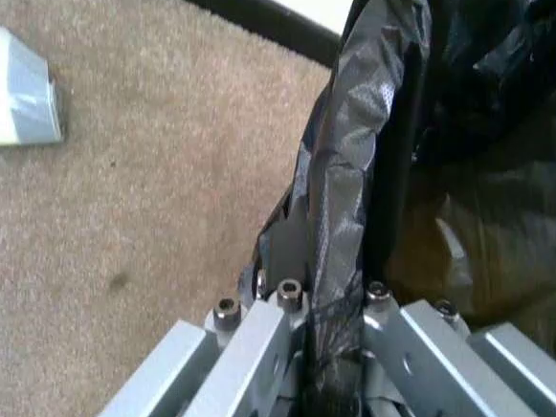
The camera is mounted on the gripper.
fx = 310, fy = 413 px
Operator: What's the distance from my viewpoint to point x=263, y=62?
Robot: I'd estimate 475 mm.
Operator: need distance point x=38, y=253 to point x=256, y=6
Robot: Best guess: 356 mm.
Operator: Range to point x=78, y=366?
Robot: About 299 mm.
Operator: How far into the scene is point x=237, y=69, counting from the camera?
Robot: I'd say 454 mm.
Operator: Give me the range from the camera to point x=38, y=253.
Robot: Close to 306 mm.
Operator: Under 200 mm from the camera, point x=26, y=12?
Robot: no
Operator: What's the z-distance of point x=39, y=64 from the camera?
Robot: Somewhere near 311 mm.
